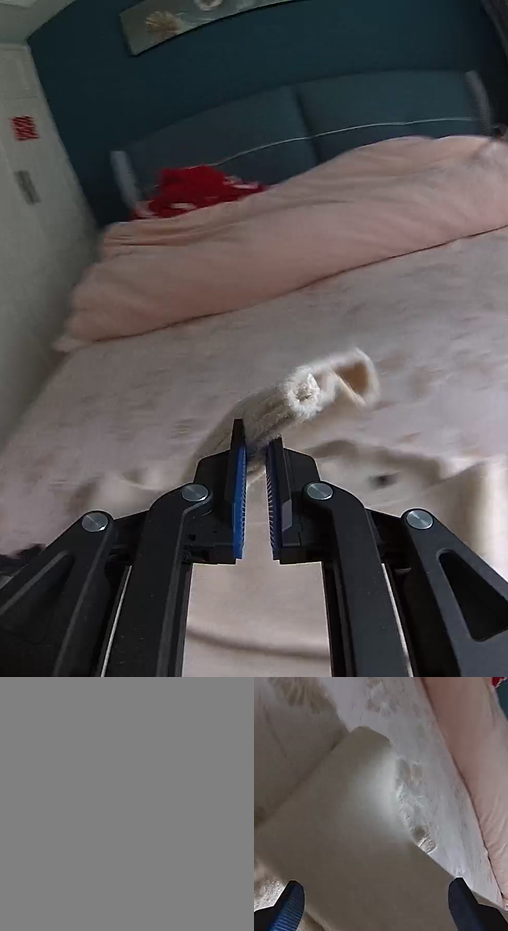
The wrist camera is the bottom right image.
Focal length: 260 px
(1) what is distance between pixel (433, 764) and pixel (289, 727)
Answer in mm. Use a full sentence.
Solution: Measured point to point, pixel (433, 764) and pixel (289, 727) are 396 mm apart.
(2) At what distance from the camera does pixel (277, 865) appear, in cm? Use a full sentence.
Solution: Pixel (277, 865) has a depth from the camera of 17 cm.
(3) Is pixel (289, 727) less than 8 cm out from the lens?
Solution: nope
